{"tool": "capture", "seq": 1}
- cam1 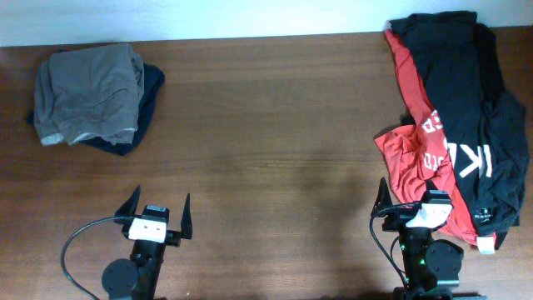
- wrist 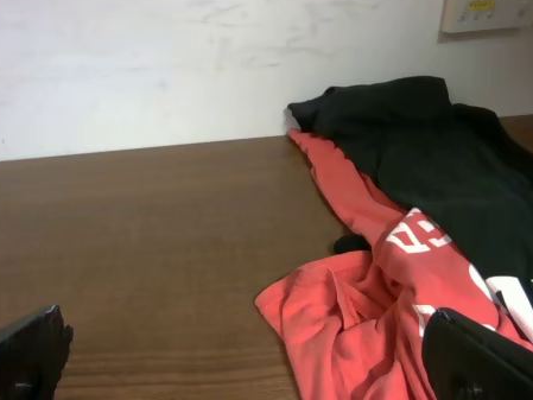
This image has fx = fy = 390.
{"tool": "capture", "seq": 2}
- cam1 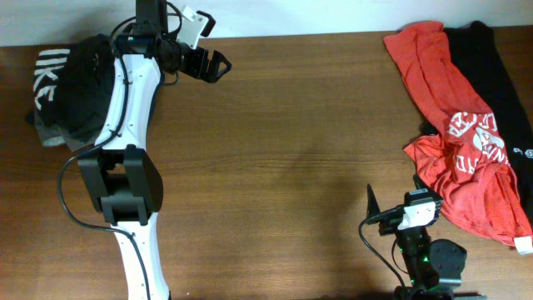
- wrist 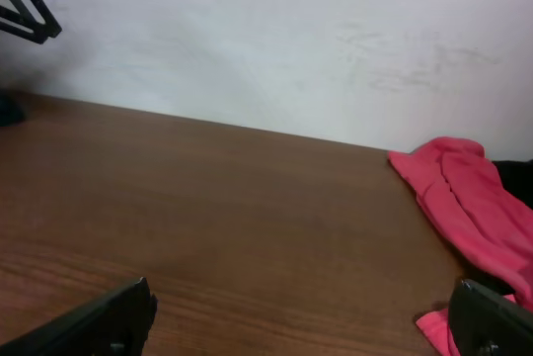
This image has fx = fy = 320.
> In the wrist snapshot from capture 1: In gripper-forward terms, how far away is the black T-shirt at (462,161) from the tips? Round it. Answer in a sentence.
In the gripper's forward direction, the gap from the tips to the black T-shirt at (462,161) measures 14 in.
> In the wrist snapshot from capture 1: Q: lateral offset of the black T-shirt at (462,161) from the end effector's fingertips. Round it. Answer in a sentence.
The horizontal offset in the image from the tool tip to the black T-shirt at (462,161) is 10 in to the right.
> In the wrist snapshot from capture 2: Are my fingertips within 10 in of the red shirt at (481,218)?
no
